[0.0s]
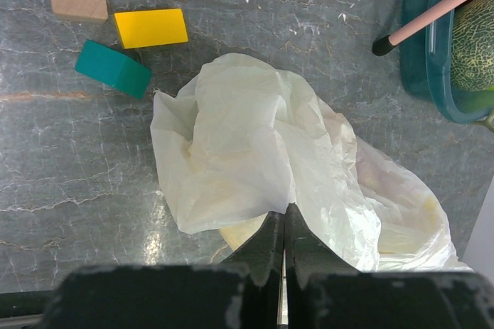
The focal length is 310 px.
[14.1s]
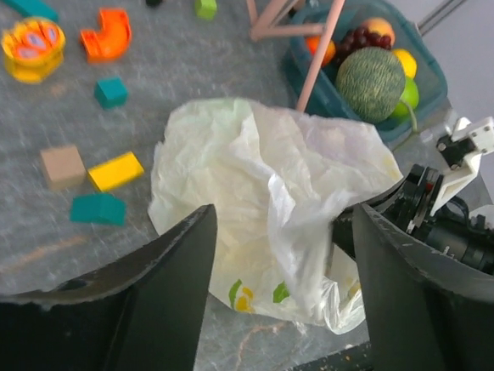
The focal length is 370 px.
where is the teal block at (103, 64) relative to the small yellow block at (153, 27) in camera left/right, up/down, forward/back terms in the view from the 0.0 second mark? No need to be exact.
left by 31 mm, down by 32 mm, back by 12 mm
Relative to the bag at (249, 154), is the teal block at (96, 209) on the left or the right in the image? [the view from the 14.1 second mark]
left
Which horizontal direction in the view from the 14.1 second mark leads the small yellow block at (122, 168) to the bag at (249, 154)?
right
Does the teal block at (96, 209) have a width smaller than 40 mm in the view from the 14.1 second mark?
yes
